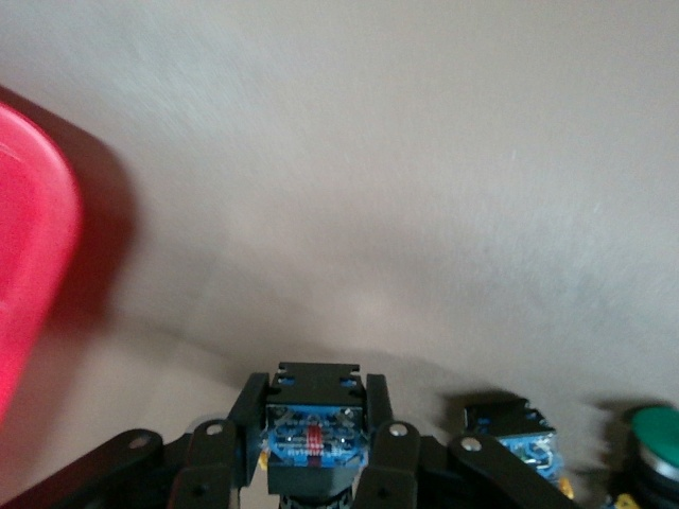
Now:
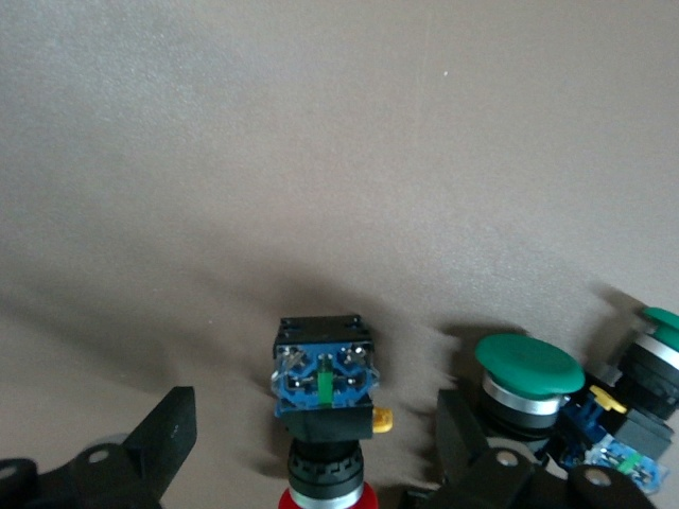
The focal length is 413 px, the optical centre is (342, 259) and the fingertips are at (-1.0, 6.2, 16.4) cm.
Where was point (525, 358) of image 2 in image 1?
[676, 433]
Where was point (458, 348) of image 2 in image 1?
[612, 420]
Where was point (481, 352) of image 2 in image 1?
[635, 425]
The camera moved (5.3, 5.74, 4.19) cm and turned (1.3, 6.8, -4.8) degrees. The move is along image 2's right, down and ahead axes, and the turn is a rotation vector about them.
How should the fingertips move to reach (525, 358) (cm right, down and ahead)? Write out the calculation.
Same point in image 1: (676, 433)
Lens distortion: small
With the camera's turn undone = (676, 433) rotated by (-1.3, -6.8, 4.8) degrees = (590, 453)
Parallax in y = 453 - 358 = 95 px
Pixels from centre = 453 - 259 = 194 px
Depth = (focal length * move down - pixels from centre * move ahead) / parallax = (413 * 5.74 - 194 * 4.19) / 95 = (2370.62 - 812.86) / 95 = 1557.76 / 95 = 16.4 cm
Right of the camera = (x - centre x) * depth / focal length = (525 - 342) * 16.4 / 413 = 7.3 cm
Down from the camera = (y - centre y) * depth / focal length = (358 - 259) * 16.4 / 413 = 3.9 cm
From the fingertips = (right, down, depth) - fingertips = (7.3, 3.9, 16.4) - (-1.0, 6.2, 16.4) = (8.3, -2.3, 0.0) cm
Between the fingers? no
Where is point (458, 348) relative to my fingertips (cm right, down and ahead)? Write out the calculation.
Same point in image 1: (612, 420)
Lens distortion: small
With the camera's turn undone = (612, 420) rotated by (-1.3, -6.8, 4.8) degrees = (535, 439)
Parallax in y = 439 - 348 = 91 px
Pixels from centre = 439 - 259 = 180 px
Depth = (focal length * move down - pixels from centre * move ahead) / parallax = (413 * 5.74 - 180 * 4.19) / 91 = (2370.62 - 754.2) / 91 = 1616.42 / 91 = 17.8 cm
Right of the camera = (x - centre x) * depth / focal length = (458 - 342) * 17.8 / 413 = 5.0 cm
Down from the camera = (y - centre y) * depth / focal length = (348 - 259) * 17.8 / 413 = 3.8 cm
From the fingertips = (right, down, depth) - fingertips = (5.0, 3.8, 17.8) - (-1.0, 6.2, 16.4) = (6.0, -2.4, 1.4) cm
Between the fingers? no
